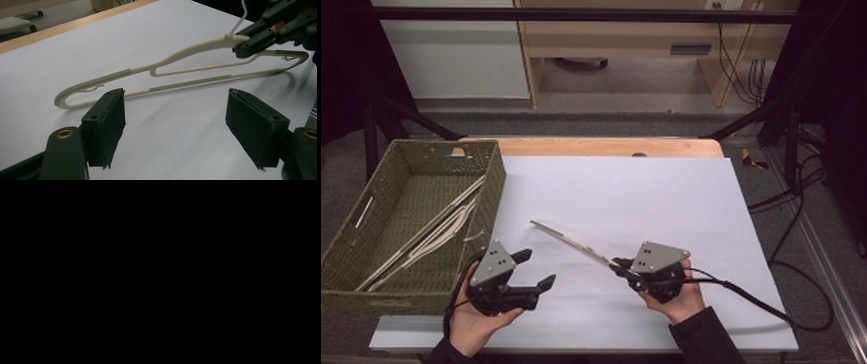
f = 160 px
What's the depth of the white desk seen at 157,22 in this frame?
17.6 in
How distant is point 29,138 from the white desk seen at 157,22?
15.0 in
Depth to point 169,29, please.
16.7 in
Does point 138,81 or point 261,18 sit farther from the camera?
Point 138,81
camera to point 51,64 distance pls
12.4 in
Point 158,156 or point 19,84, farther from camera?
Point 19,84
